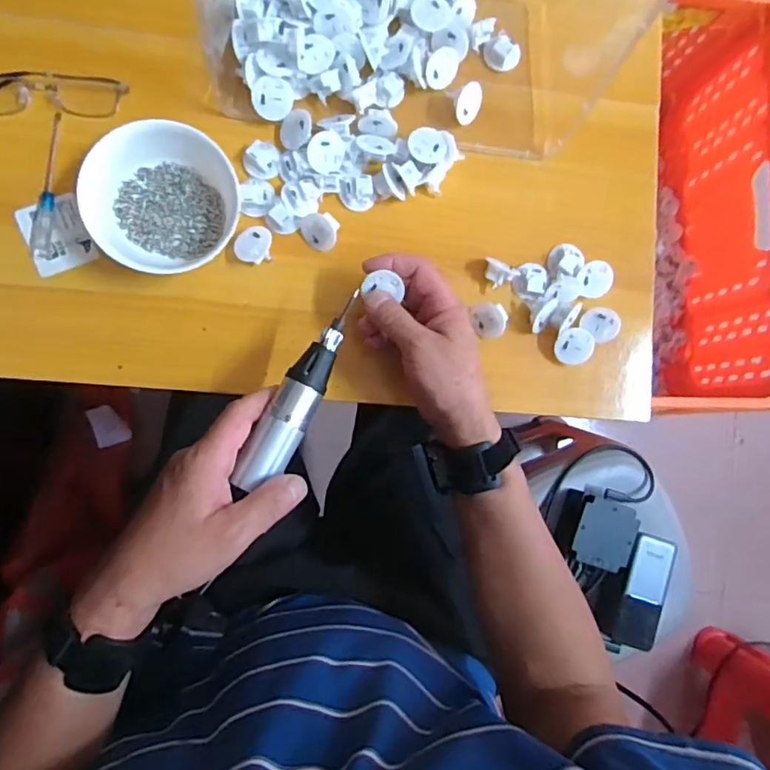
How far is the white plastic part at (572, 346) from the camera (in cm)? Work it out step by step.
Endpoints: (553, 347), (595, 347)
Real size ≈ 3.6 cm
Size in the image = 595 - 553 = 42 px
Focal length ≈ 570 px
Distance = focal length × real size / size in the image = 570 × 3.6 / 42 = 48.9 cm
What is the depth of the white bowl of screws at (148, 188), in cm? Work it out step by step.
Endpoints: (75, 196), (239, 196)
Real size ≈ 12.9 cm
Size in the image = 239 - 75 = 164 px
Distance = focal length × real size / size in the image = 570 × 12.9 / 164 = 44.8 cm
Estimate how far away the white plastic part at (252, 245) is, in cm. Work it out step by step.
Endpoints: (232, 246), (271, 246)
Real size ≈ 3.2 cm
Size in the image = 271 - 232 = 39 px
Distance = focal length × real size / size in the image = 570 × 3.2 / 39 = 46.8 cm
